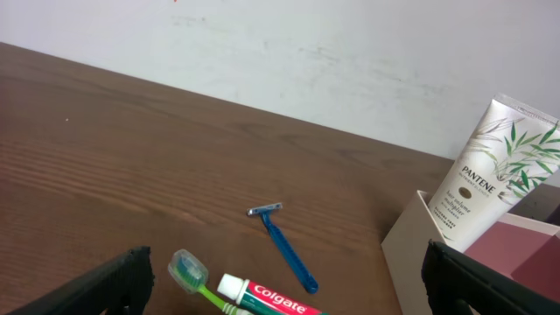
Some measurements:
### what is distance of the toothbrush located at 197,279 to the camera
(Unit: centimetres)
about 24.2 centimetres

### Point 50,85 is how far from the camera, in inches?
about 18.3 inches

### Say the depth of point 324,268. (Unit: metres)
about 0.306 metres

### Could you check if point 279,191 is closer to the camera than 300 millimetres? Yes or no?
no

